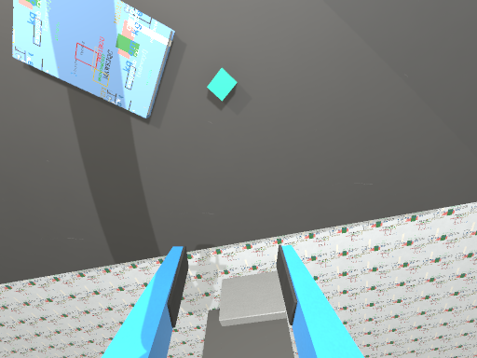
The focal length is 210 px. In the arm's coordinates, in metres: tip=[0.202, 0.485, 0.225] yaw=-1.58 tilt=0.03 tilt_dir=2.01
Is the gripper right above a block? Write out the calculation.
Block: pixel (222, 84)
Where the gripper would land: (237, 129)
Gap right in the image: about -0.021 m
Gap up in the image: about 0.065 m
Image right, in the arm's axes = (cos(yaw), sin(yaw)) = (cos(-1.58), sin(-1.58)) = (-0.009, -1.000)
Image up, in the arm's axes = (-sin(yaw), cos(yaw)) = (1.000, -0.009)
Move = gap right * image right + gap up * image up = -0.021 * (-0.009, -1.000) + 0.065 * (1.000, -0.009) = (0.065, 0.020) m
Target = tip + move = (0.202, 0.485) + (0.065, 0.020) = (0.267, 0.505) m
Distance to move = sqrt(0.065^2 + 0.020^2) = 0.068 m
Lined up (within 0.02 m)? 0.068 >= 0.02, so no
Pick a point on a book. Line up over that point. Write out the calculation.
Book: pixel (95, 48)
Where the gripper would land: (237, 129)
Gap right in the image: about -0.182 m
Gap up in the image: about 0.105 m
Image right, in the arm's axes = (cos(yaw), sin(yaw)) = (cos(-1.58), sin(-1.58)) = (-0.009, -1.000)
Image up, in the arm's axes = (-sin(yaw), cos(yaw)) = (1.000, -0.009)
Move = gap right * image right + gap up * image up = -0.182 * (-0.009, -1.000) + 0.105 * (1.000, -0.009) = (0.107, 0.181) m
Target = tip + move = (0.202, 0.485) + (0.107, 0.181) = (0.309, 0.666) m
Distance to move = sqrt(0.107^2 + 0.181^2) = 0.210 m
Lined up to begin with (within 0.02 m)? 0.210 >= 0.02, so no
